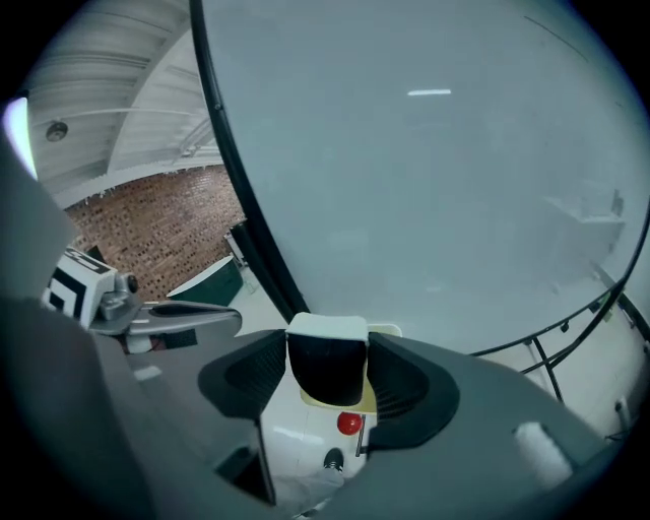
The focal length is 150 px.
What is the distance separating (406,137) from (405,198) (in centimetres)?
4.2

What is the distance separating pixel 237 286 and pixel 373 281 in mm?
3020

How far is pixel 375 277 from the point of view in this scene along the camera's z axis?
0.471 ft

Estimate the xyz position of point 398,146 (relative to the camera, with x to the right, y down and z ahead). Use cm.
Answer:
(4.8, -7.3, 8.3)

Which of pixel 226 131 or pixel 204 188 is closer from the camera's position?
pixel 226 131

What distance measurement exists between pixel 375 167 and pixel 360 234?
53 millimetres

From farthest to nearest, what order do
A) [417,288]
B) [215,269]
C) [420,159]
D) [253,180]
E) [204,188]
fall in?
1. [204,188]
2. [215,269]
3. [417,288]
4. [253,180]
5. [420,159]

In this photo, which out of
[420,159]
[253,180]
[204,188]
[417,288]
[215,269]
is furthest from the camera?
[204,188]

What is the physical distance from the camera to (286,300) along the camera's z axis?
185 millimetres

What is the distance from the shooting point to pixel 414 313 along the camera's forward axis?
15.7 centimetres

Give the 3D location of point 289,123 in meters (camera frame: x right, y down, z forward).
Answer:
(-0.026, -0.097, 0.088)

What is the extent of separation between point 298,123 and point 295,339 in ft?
0.48

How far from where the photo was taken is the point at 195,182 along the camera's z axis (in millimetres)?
2645

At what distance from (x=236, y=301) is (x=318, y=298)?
2.66 metres

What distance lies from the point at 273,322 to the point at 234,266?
1.68 m

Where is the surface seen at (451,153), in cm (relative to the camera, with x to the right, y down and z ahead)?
(8.4, -7.0, 7.4)

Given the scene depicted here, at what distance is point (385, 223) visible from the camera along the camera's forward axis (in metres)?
0.11

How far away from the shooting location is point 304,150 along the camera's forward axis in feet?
0.32

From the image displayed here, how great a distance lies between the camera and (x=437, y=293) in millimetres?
135

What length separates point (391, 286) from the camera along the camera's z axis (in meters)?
0.14

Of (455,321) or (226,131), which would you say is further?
(455,321)

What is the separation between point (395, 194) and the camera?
0.329 feet

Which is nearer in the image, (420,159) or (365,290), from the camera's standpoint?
(420,159)
